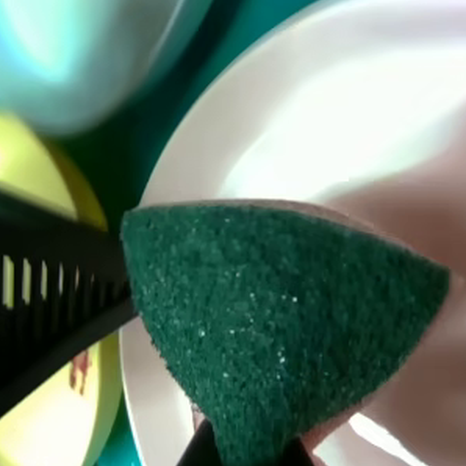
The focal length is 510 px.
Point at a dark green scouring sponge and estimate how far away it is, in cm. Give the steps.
Pixel: (288, 302)
Opposite edges: (166, 362), (382, 239)
Apparent span = √((382 - 166)² + (362 - 239)²) = 249 px
Real span ≈ 4.1 cm
Depth = focal length · real span / apparent span = 510 · 4.1 / 249 = 8.4 cm
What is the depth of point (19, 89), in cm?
19.8
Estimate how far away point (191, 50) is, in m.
0.16
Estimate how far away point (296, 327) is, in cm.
7.8
